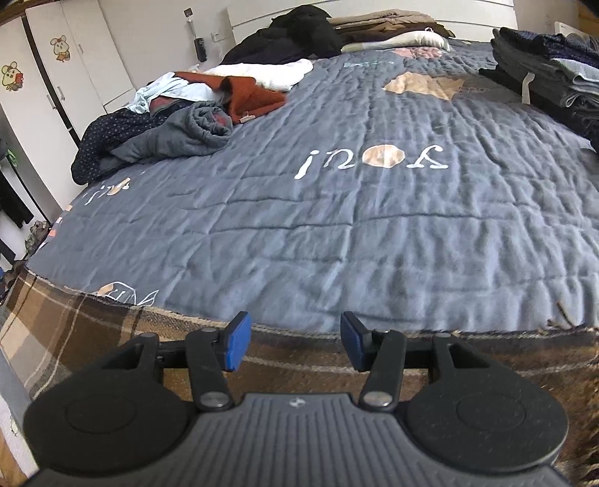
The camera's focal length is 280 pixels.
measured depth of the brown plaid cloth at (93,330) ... 24 centimetres
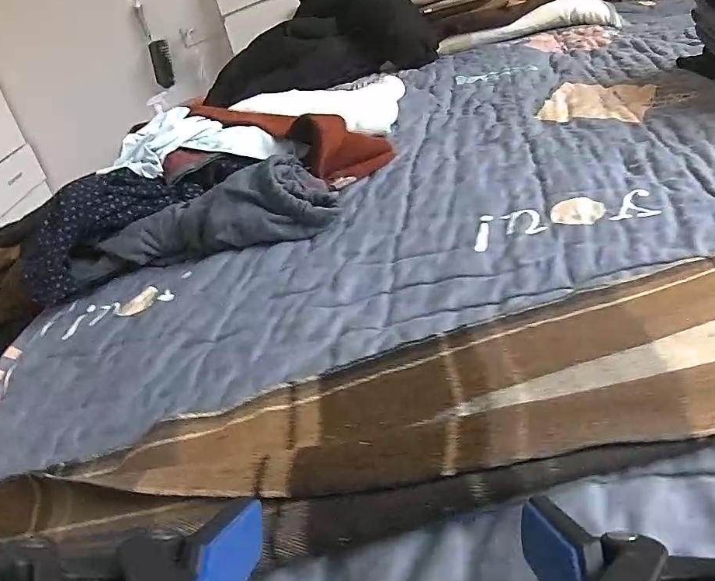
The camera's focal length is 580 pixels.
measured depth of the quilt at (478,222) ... 62 centimetres
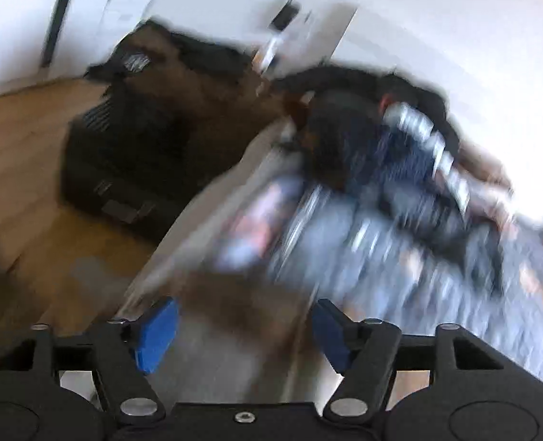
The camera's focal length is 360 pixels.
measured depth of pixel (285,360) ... 27 centimetres
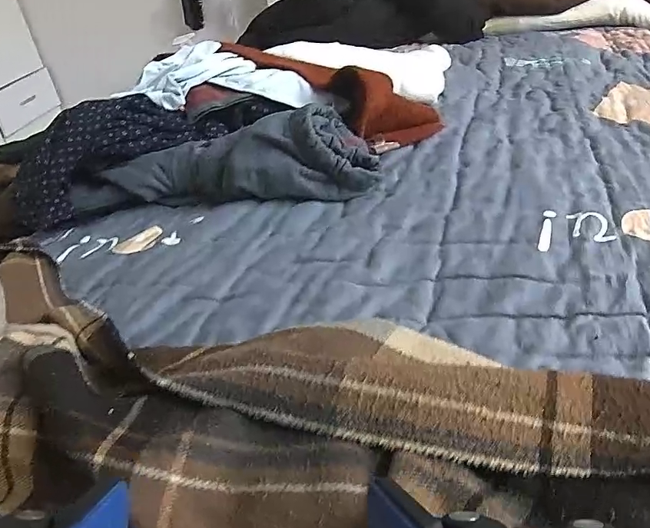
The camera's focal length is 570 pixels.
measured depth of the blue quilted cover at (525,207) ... 54 centimetres
